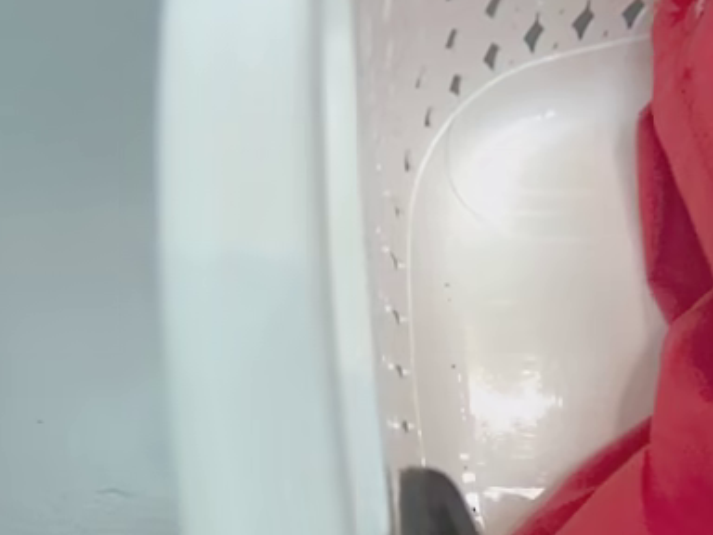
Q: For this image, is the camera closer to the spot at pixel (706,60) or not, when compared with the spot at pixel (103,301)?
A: yes
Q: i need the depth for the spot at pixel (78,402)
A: ~249mm
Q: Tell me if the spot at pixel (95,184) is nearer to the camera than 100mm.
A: no
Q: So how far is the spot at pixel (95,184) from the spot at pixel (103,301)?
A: ~32mm
